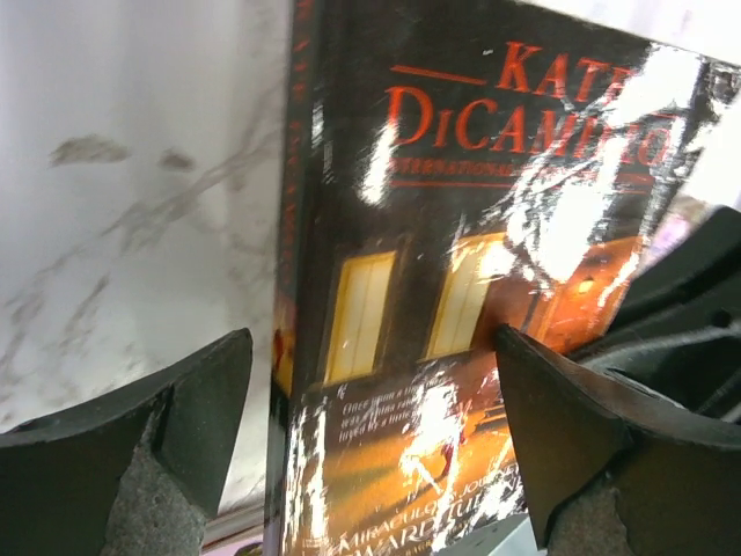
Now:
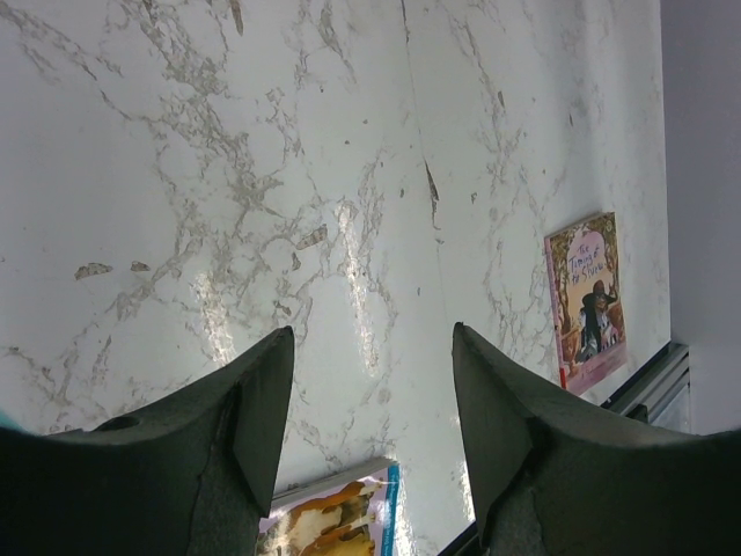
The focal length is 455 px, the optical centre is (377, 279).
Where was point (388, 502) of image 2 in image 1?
hidden
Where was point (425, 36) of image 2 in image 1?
out of view
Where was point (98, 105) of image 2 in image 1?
out of view
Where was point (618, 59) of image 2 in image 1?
out of view
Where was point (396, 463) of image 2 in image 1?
hidden
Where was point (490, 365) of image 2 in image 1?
on the gripper
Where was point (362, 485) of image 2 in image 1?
hidden
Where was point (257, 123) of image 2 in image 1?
out of view
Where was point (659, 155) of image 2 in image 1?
out of view
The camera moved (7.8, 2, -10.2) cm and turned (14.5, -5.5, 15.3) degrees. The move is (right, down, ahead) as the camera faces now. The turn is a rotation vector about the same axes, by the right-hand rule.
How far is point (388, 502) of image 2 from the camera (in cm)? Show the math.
In image 1: hidden, so can't triangulate
Depth ≈ 33.7 cm
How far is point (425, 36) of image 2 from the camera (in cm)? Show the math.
In image 1: out of view, so can't triangulate
Depth ≈ 35.2 cm
